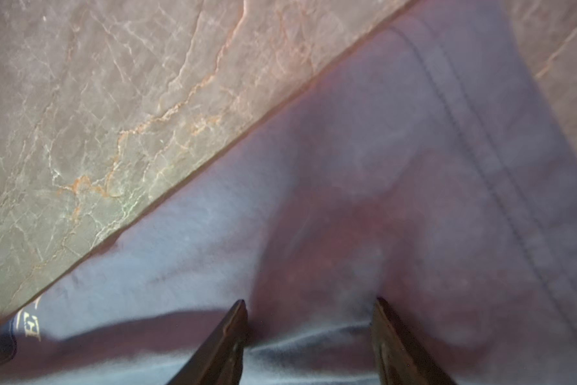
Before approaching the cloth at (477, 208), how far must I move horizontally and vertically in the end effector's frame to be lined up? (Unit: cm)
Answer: right 6.7, up 4.4
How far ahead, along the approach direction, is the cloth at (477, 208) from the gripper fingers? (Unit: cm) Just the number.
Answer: 0.9
